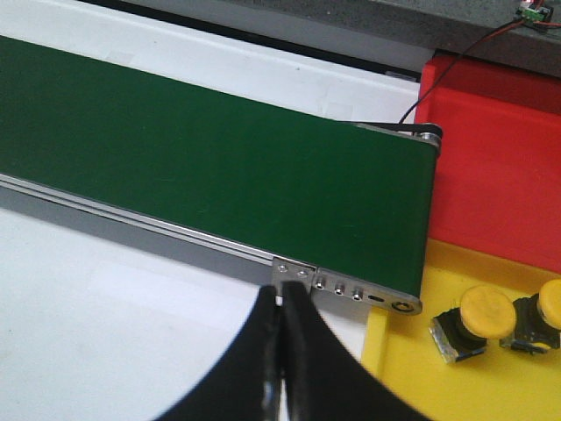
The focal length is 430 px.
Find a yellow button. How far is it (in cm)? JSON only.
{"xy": [487, 311], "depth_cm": 30.3}
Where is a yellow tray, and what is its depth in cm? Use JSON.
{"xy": [503, 383], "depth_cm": 34.8}
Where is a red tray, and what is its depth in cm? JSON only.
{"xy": [497, 184], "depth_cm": 45.5}
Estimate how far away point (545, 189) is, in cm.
45.5
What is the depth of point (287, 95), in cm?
51.5
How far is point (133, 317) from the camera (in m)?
0.364
